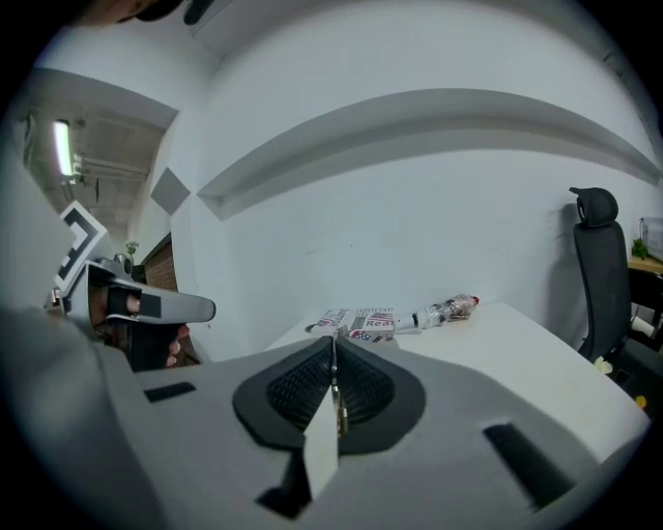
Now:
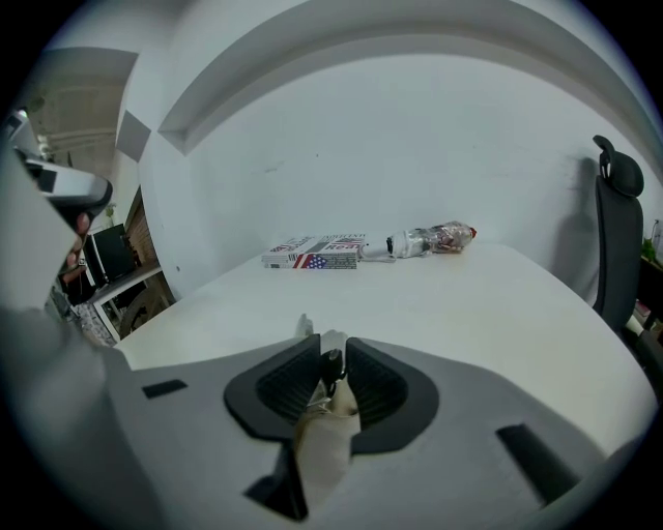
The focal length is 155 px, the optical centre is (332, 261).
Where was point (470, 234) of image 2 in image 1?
[474, 303]
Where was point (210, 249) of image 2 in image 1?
[240, 311]
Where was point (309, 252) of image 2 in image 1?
[354, 328]
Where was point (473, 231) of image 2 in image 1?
[476, 299]
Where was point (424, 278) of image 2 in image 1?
[444, 345]
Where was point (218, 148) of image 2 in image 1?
[257, 224]
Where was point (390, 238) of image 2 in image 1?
[415, 314]
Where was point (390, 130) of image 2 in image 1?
[408, 226]
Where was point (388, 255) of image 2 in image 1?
[415, 327]
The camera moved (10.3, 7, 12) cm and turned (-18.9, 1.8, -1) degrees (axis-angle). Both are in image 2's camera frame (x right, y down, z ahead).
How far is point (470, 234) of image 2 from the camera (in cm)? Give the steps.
In image 1: (474, 303)
Lens distortion: too large to triangulate
Estimated depth ~ 30.1 cm
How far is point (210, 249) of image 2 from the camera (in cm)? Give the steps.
In image 1: (240, 311)
Lens distortion: too large to triangulate
Estimated depth ~ 74.1 cm
